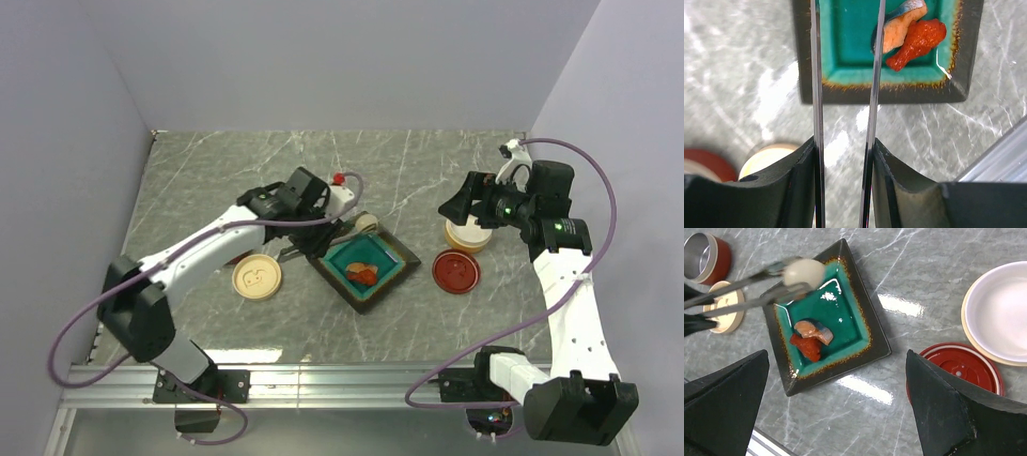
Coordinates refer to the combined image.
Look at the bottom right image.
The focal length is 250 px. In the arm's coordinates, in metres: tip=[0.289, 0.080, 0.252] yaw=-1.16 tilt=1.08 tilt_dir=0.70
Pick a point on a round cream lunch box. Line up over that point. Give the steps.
Round cream lunch box: pixel (1012, 311)
Where the gripper would land: (921, 358)
Gap right in the picture ≈ 0.113 m
Gap up in the picture ≈ 0.057 m
Picture right, in the arm's axes = (cos(yaw), sin(yaw)) = (cos(-1.16), sin(-1.16)) = (0.399, -0.917)
Picture up, in the arm's axes = (-sin(yaw), cos(yaw)) = (0.917, 0.399)
Move = gap right · picture right + gap up · picture up = 0.113 · (0.399, -0.917) + 0.057 · (0.917, 0.399) = (0.097, -0.081) m
Goal = tip + move = (0.289, 0.080) + (0.097, -0.081) = (0.386, -0.001) m
Length of the move = √(0.097² + (-0.081)²) = 0.126 m
Lined up already (within 0.02 m)? 0.126 ≥ 0.02, so no
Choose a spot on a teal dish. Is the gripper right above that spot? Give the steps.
Teal dish: pixel (849, 302)
Where the gripper would land: (921, 358)
Gap right in the picture ≈ -0.109 m
Gap up in the picture ≈ 0.091 m
Picture right, in the arm's axes = (cos(yaw), sin(yaw)) = (cos(-1.16), sin(-1.16)) = (0.399, -0.917)
Picture up, in the arm's axes = (-sin(yaw), cos(yaw)) = (0.917, 0.399)
Move = gap right · picture right + gap up · picture up = -0.109 · (0.399, -0.917) + 0.091 · (0.917, 0.399) = (0.040, 0.136) m
Goal = tip + move = (0.289, 0.080) + (0.040, 0.136) = (0.329, 0.216) m
Length of the move = √(0.040² + 0.136²) = 0.142 m
Lined up (within 0.02 m)? 0.142 ≥ 0.02, so no
